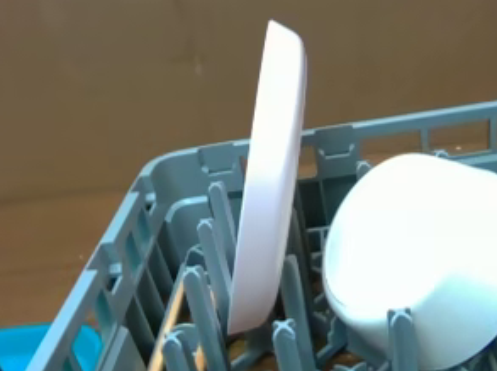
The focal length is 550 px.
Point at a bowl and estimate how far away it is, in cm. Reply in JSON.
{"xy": [428, 251], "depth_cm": 26.2}
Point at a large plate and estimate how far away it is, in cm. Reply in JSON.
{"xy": [270, 175], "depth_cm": 24.7}
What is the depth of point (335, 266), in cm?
30.5
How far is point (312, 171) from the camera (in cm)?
45.1
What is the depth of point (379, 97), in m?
0.595
